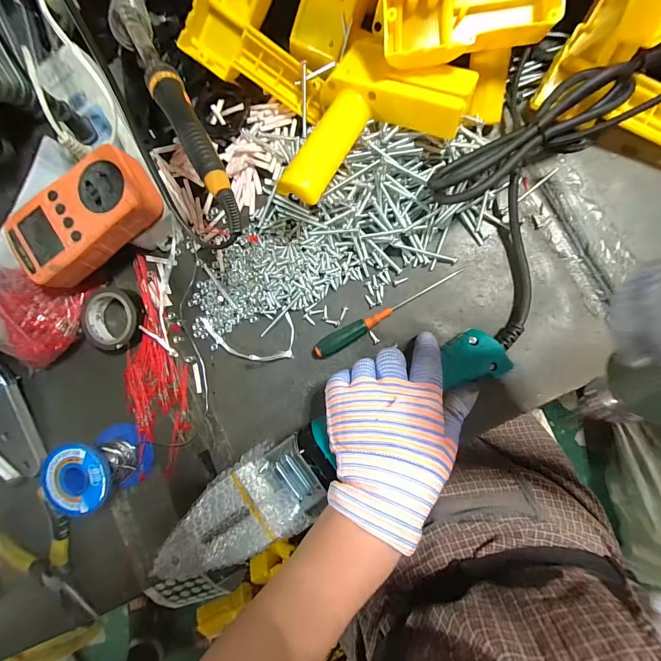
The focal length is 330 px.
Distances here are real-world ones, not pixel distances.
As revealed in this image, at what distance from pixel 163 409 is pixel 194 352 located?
68mm

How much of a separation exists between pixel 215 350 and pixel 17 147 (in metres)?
0.32

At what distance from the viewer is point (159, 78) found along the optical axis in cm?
23.9

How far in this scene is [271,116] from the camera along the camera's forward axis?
0.32 metres

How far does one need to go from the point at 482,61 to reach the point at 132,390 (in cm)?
42.3

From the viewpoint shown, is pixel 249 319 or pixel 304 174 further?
pixel 249 319

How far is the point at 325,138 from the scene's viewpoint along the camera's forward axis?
0.25 metres

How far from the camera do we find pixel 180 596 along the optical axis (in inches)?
14.09

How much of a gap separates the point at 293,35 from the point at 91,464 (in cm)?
40.9

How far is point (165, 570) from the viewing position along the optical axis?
303 mm

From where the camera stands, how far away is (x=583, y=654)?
7.05 inches

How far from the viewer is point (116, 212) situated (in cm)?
27.3

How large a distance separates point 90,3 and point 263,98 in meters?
0.20

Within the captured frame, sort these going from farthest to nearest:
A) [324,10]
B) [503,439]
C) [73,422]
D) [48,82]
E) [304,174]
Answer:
[503,439], [73,422], [48,82], [324,10], [304,174]

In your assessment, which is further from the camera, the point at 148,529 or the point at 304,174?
the point at 148,529

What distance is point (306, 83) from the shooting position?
0.30 m

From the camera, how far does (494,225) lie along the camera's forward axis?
292 millimetres

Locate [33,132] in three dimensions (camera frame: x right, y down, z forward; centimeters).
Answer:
(-31.7, -21.1, 35.6)

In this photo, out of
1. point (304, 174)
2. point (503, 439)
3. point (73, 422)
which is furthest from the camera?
point (503, 439)

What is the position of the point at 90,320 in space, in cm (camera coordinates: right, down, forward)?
(-24.2, -1.0, 33.7)

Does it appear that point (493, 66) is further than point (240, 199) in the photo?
No

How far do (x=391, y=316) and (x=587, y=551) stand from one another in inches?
11.55

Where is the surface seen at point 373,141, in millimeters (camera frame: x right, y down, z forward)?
(35, -152, 269)
